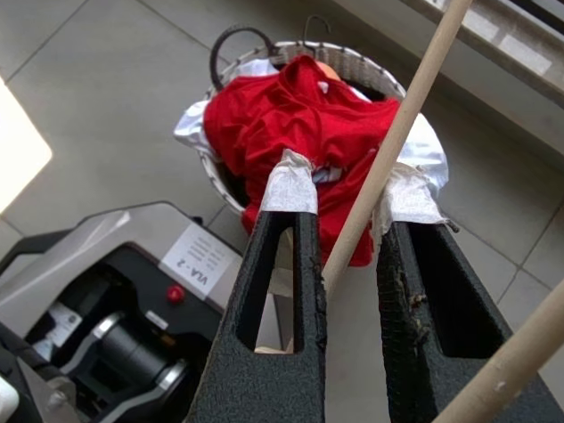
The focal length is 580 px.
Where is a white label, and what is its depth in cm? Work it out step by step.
Pixel: (200, 257)
Opposite edges: (174, 242), (221, 276)
Apparent span = √((221 − 174)² + (276 − 242)²) = 58 px
Actual span ≈ 10.1 cm
Distance = focal length × actual span ÷ apparent span = 580 × 10.1 ÷ 58 = 101.0 cm
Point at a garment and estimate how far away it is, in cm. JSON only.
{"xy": [295, 110], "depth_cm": 92.9}
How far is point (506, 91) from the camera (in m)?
1.146
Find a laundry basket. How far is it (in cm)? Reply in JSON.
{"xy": [358, 70], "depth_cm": 101.1}
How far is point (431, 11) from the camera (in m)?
1.092
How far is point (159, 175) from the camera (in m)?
1.295
